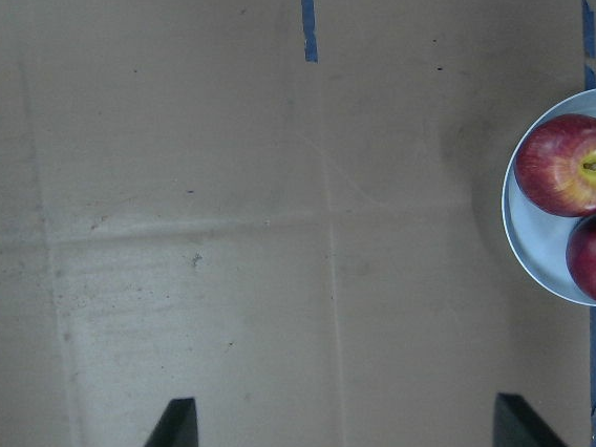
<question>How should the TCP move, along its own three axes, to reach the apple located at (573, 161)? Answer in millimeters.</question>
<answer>right 179, then up 87, then forward 202</answer>
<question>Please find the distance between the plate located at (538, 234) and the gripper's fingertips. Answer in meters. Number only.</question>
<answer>0.32</answer>
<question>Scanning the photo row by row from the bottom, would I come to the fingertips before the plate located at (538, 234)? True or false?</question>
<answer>True.</answer>
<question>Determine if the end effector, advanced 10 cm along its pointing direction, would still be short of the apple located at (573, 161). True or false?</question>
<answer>True.</answer>
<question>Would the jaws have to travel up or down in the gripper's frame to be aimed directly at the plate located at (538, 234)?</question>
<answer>up</answer>
